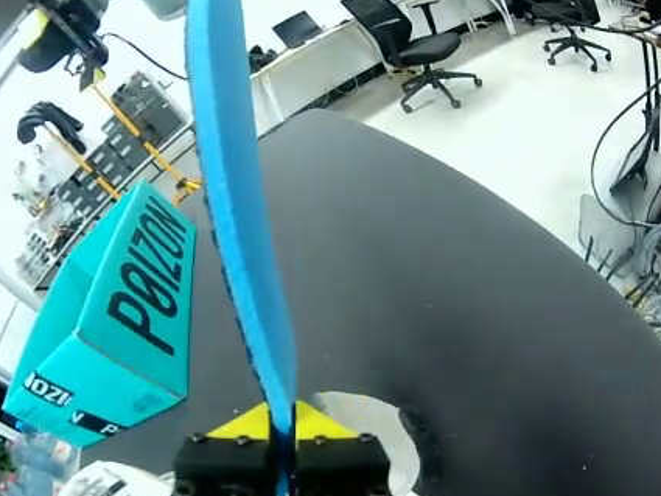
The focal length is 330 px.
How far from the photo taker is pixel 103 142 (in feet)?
6.80

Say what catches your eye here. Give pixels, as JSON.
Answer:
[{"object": "insole", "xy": [237, 187]}, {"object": "shoe", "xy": [400, 429]}]

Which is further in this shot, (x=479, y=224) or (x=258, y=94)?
(x=258, y=94)

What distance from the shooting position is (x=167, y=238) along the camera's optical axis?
50.2 cm

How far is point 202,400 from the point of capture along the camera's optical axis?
0.32 m

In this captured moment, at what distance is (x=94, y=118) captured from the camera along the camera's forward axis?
212.1 cm

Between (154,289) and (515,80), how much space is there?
8.476 ft

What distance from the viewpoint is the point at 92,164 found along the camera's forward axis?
2.09 m

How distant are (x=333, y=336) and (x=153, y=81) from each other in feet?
8.64

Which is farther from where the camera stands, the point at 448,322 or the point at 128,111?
the point at 128,111

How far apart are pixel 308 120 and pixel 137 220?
1.574 ft

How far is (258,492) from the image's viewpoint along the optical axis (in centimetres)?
6.1

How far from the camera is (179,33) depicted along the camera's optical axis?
7.008ft

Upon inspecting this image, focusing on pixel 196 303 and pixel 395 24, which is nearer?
pixel 196 303

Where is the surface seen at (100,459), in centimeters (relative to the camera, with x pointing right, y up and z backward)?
(-32.5, -30.3, -31.1)

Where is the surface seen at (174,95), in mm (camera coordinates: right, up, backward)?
(-1265, 1365, -2383)

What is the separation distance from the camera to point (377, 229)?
378mm

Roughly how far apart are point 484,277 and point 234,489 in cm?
26.5
